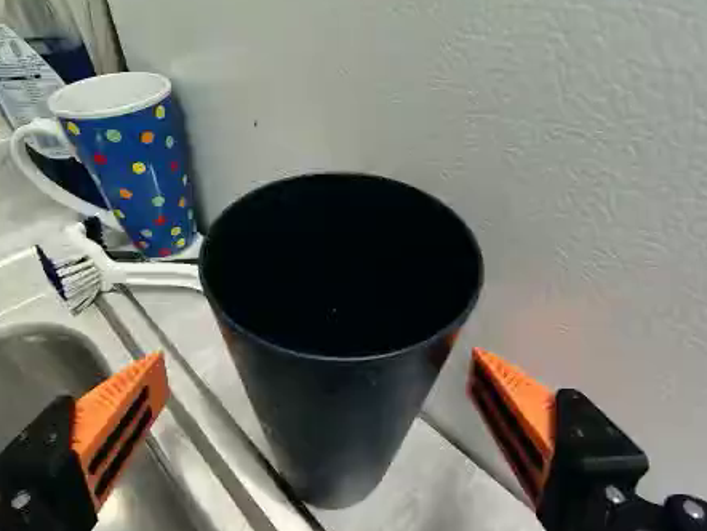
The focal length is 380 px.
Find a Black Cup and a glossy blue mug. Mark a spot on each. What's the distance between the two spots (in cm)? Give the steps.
Black Cup: pixel (338, 402), depth ≈ 10.9 cm
Glossy blue mug: pixel (131, 171), depth ≈ 29.7 cm
Difference across the image ≈ 18.9 cm
Depth difference = 29.7 - 10.9 = 18.8 cm
Total distance = √(difference across the image² + depth difference²) = √(18.9² + 18.8²) = 26.7 cm
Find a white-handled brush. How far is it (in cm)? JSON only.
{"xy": [85, 274], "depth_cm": 30.4}
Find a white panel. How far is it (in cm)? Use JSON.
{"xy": [618, 99], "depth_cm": 10.5}
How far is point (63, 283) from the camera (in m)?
0.294
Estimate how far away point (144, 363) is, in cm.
16.2
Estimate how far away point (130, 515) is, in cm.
22.1
